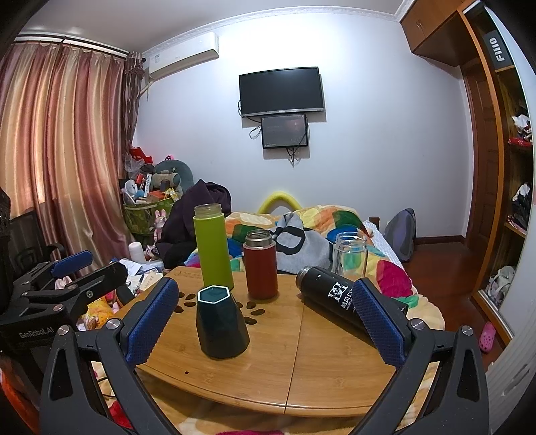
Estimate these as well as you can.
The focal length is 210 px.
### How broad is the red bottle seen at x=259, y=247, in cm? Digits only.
5.9

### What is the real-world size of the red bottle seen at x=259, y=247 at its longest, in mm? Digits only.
136

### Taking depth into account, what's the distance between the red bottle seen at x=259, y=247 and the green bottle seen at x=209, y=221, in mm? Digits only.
105

